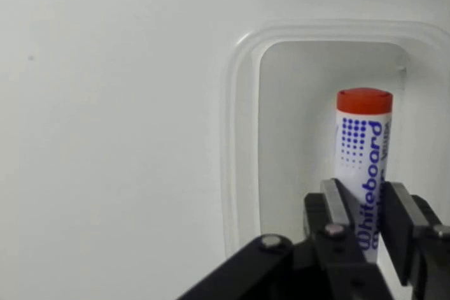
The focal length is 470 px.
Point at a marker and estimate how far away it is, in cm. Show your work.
Pixel: (363, 153)
Opposite edges: (335, 171), (383, 175)
Apparent size = √((383 - 335)² + (175 - 171)²) = 48 px
Real size ≈ 1.7 cm
Depth = focal length · real size / apparent size = 470 · 1.7 / 48 = 16.6 cm
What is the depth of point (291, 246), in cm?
12.2
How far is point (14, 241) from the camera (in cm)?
29.9
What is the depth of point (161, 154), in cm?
27.8
